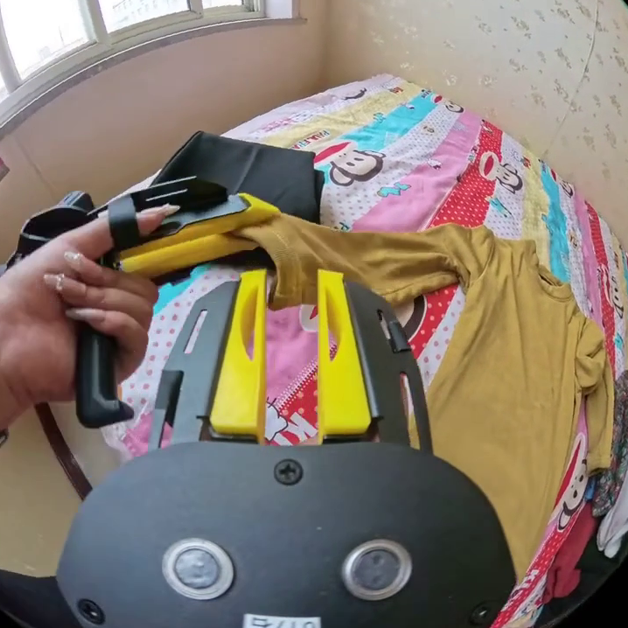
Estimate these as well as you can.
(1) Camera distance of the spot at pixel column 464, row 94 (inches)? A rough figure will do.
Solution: 40 in.
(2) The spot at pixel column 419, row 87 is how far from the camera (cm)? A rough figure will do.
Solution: 111 cm.
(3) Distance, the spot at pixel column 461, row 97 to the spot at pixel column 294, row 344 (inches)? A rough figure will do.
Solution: 74 in.
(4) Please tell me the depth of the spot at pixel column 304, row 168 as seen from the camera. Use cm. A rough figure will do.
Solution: 52 cm.
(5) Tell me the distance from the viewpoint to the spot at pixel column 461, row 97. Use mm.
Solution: 1035 mm.
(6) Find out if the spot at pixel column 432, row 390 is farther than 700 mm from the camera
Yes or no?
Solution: No.
